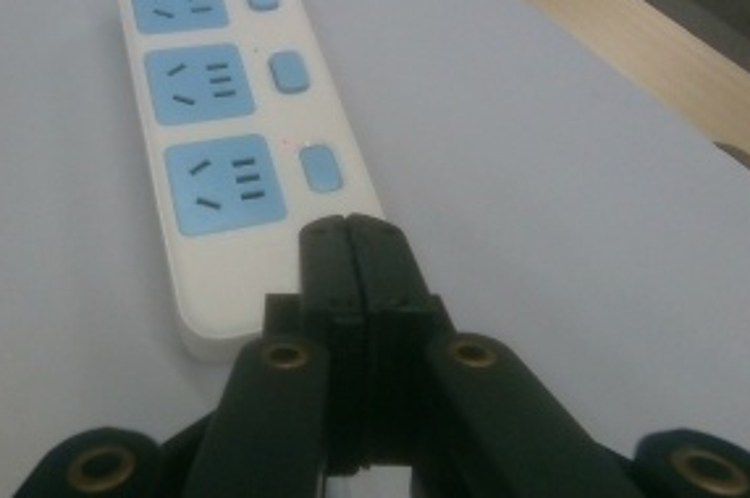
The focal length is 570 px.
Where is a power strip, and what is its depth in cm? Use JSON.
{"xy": [253, 148], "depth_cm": 19.2}
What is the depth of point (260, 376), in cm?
7.0
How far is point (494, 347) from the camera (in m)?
0.074
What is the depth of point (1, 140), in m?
0.214
